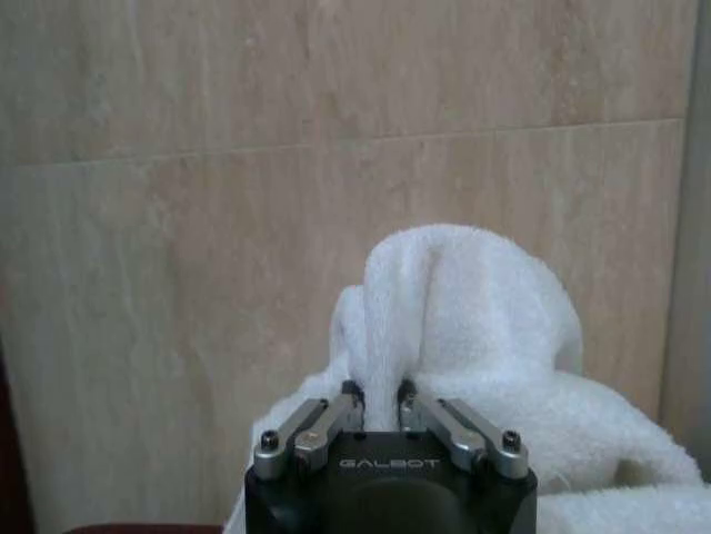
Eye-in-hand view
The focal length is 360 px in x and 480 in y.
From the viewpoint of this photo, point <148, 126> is 9.6 in away.
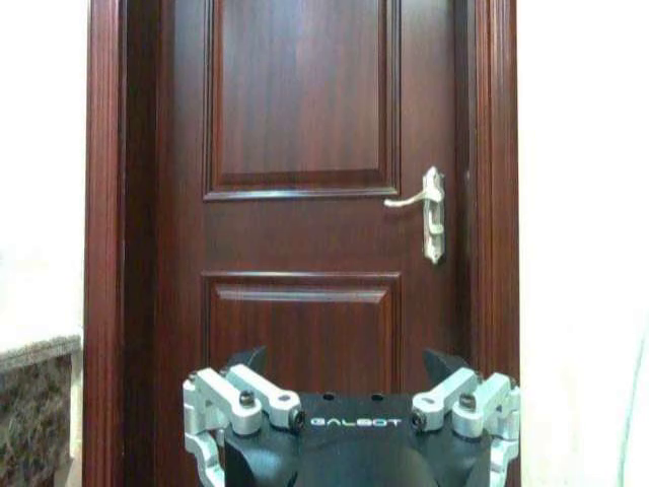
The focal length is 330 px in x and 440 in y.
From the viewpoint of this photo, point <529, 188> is 22.4 in away.
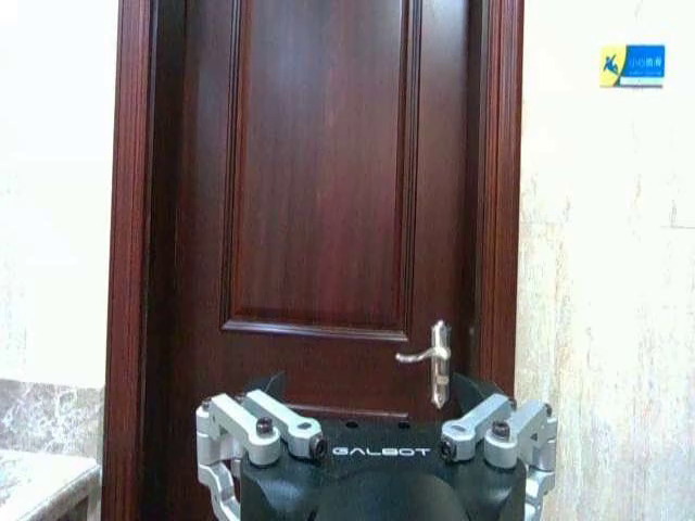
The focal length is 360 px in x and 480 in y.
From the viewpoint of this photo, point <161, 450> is 30.7 in away.
